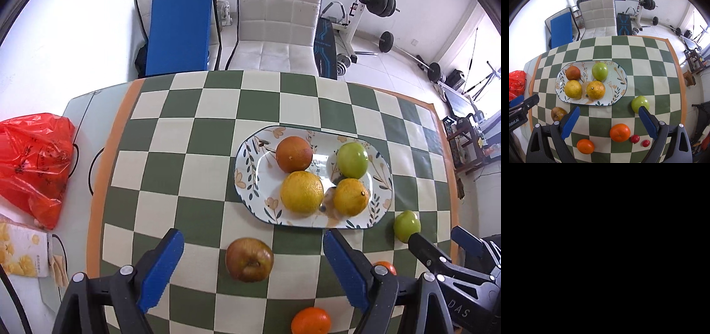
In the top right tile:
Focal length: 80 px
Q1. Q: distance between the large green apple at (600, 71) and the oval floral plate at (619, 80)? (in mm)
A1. Close to 73 millimeters.

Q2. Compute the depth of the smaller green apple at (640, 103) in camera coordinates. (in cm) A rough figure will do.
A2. Close to 21 centimeters.

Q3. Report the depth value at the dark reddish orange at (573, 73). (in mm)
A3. Its depth is about 233 millimeters.

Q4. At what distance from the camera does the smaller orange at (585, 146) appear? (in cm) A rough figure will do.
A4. Somewhere near 18 centimeters.

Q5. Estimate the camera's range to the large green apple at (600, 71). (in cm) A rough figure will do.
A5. I'd say 23 centimeters.

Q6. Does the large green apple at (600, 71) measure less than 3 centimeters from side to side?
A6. no

